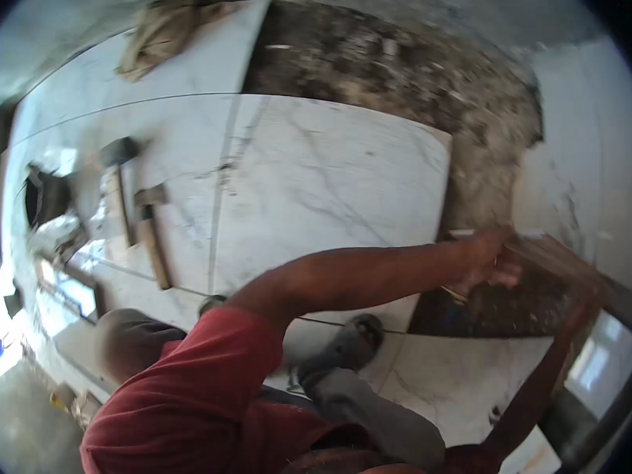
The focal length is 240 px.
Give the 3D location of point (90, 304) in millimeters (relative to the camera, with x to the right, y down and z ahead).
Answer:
(-735, 213, 512)

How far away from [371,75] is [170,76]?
53.0 centimetres

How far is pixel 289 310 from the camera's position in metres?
0.245

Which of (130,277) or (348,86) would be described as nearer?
(348,86)

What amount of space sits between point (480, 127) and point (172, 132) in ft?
2.594

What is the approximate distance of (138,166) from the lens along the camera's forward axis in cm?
49.9

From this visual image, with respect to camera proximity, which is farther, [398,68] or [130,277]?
[130,277]

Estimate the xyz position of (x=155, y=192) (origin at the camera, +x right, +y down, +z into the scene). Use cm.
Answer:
(-40.4, -11.8, 51.4)

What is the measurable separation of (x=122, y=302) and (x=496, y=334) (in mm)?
1223

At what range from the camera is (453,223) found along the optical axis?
55.4 centimetres

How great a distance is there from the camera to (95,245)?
56.8 centimetres

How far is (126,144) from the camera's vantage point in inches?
18.92

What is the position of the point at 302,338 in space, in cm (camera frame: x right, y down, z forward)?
(-3.2, 24.6, 55.6)

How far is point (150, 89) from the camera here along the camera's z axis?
0.469m

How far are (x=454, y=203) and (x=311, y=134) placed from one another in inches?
15.29

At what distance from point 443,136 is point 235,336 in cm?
56.8

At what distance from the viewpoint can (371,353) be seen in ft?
1.775

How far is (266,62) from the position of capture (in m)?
0.477

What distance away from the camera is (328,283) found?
0.247 metres

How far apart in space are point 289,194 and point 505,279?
1.442ft
